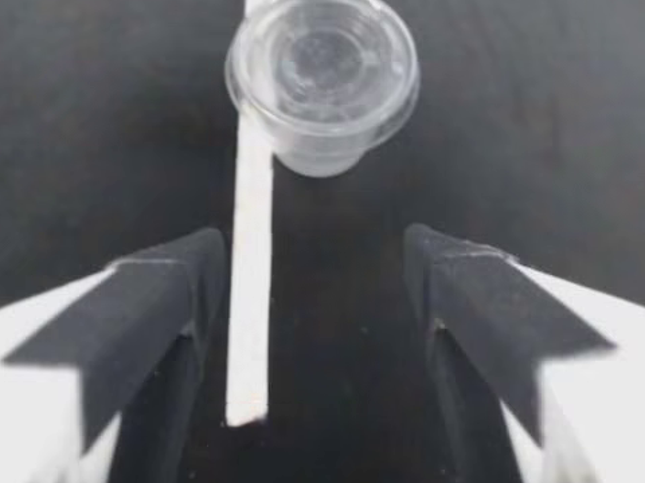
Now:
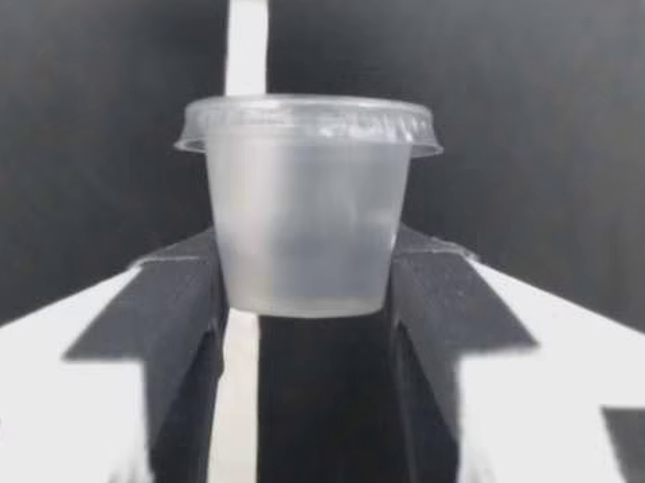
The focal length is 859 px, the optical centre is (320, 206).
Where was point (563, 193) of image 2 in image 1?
[512, 77]
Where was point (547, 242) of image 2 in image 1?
[499, 112]
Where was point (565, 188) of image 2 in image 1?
[513, 73]
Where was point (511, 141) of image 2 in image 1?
[471, 39]
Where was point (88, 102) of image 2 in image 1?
[138, 8]
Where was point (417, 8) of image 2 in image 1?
out of view
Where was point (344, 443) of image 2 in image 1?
[340, 255]
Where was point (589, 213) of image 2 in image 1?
[532, 92]
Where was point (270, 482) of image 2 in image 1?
[282, 282]
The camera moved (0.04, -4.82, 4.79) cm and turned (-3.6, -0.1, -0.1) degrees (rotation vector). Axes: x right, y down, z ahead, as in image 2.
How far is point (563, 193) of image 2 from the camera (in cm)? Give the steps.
Same point in image 1: (512, 77)
Lens distortion: small
Corrected for the turn = (512, 77) rotated by (3.6, 0.1, 0.1) degrees = (516, 21)
Shift in y = 21 - 193 = -172 px
Pixels from centre = 21 - 206 = -185 px
Depth = (focal length * move down - pixels from centre * move ahead) / shift = (859 * (-4.82) - (-185) * 4.79) / (-172) = (-4140.38 - (-886.15)) / (-172) = -3254.23 / (-172) = 18.9 cm
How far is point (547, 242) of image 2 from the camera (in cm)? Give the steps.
Same point in image 1: (499, 112)
Lens distortion: small
Corrected for the turn = (499, 112) rotated by (3.6, 0.1, 0.1) degrees = (502, 57)
Shift in y = 57 - 242 = -185 px
Pixels from centre = 57 - 206 = -149 px
Depth = (focal length * move down - pixels from centre * move ahead) / shift = (859 * (-4.82) - (-149) * 4.79) / (-185) = (-4140.38 - (-713.71)) / (-185) = -3426.67 / (-185) = 18.5 cm
